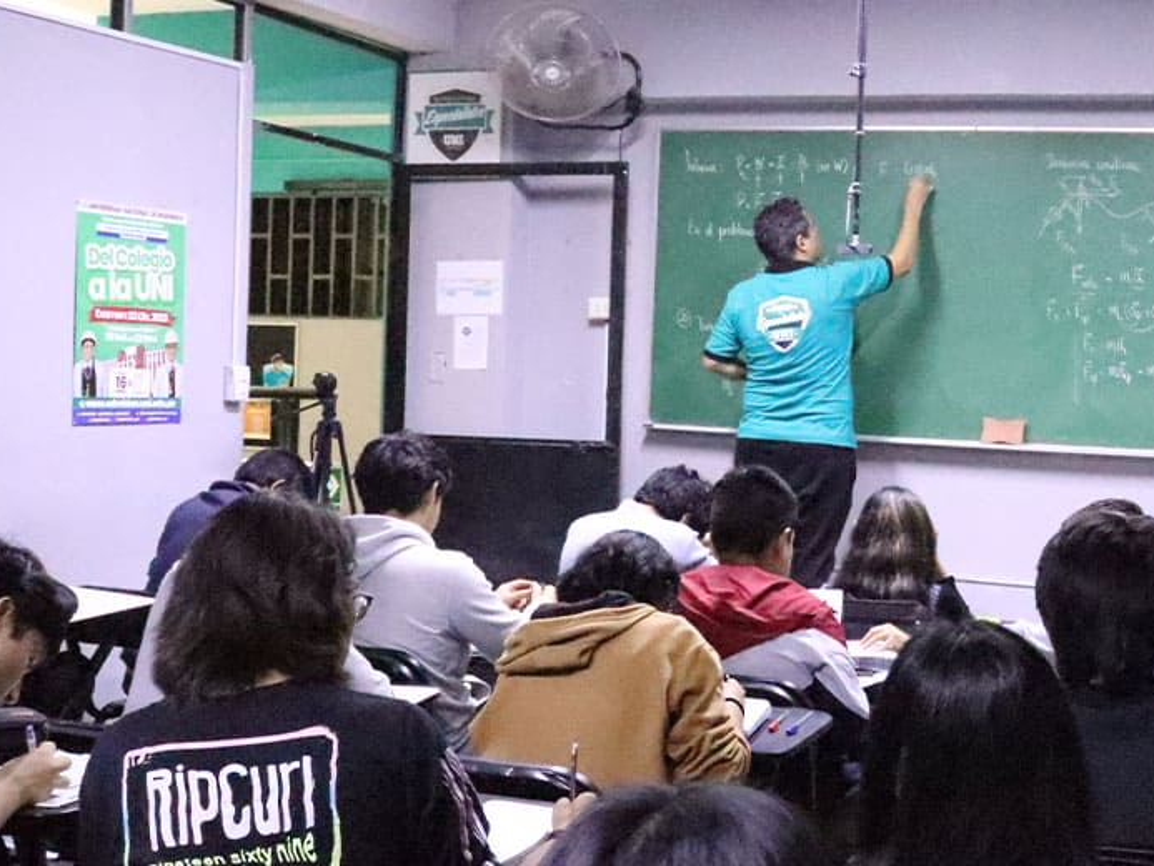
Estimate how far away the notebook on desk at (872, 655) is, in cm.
374.0
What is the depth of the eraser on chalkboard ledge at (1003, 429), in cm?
565.6
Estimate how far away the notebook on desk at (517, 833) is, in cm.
222.3
